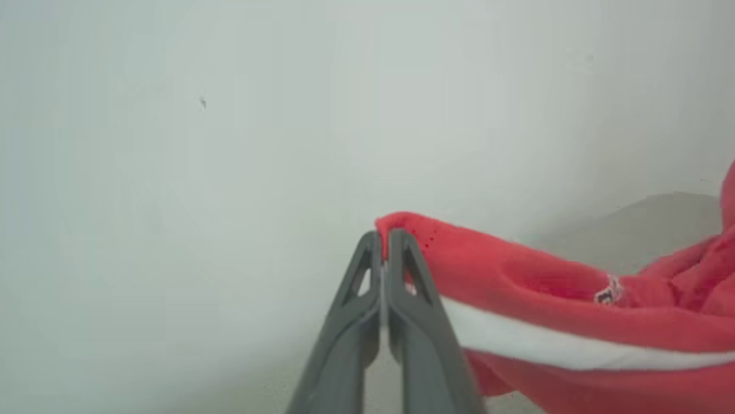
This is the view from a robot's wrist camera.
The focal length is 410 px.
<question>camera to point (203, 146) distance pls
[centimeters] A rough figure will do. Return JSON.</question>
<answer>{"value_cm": 45}</answer>
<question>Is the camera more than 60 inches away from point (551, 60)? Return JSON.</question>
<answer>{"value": false}</answer>
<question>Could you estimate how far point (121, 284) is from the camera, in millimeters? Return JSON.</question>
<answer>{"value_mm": 450}</answer>
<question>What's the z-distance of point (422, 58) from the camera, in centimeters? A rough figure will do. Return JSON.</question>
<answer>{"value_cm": 54}</answer>
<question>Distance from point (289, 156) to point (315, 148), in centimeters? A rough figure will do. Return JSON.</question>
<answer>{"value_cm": 3}</answer>
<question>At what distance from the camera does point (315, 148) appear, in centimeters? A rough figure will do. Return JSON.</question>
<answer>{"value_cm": 51}</answer>
